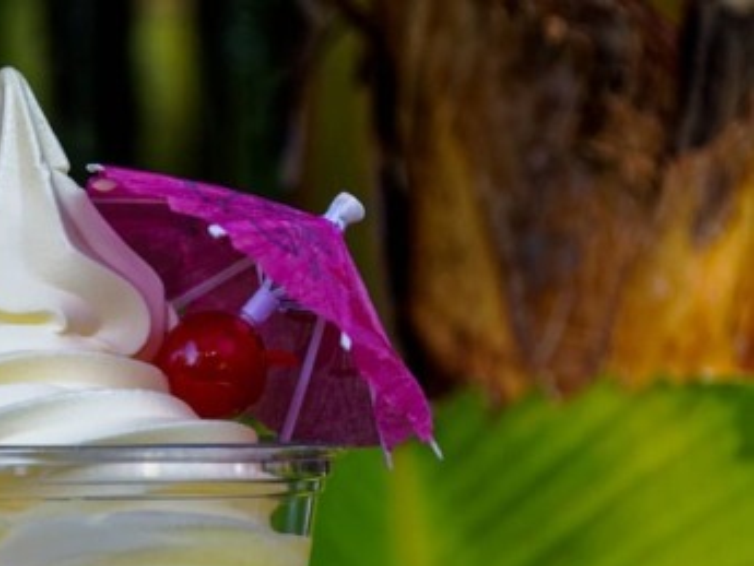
[request] the red maraschino cherry seen at (219, 357) broader than 0.04 meters
[reply] No
[request] From where this photo was taken, how far away is the pink paper cocktail umbrella seen at (278, 302)?
[reply] Estimated at 0.519 meters.
[request] How far does the camera sit from the red maraschino cherry seen at (219, 357)?
[reply] The camera is 0.499 meters from the red maraschino cherry seen at (219, 357).
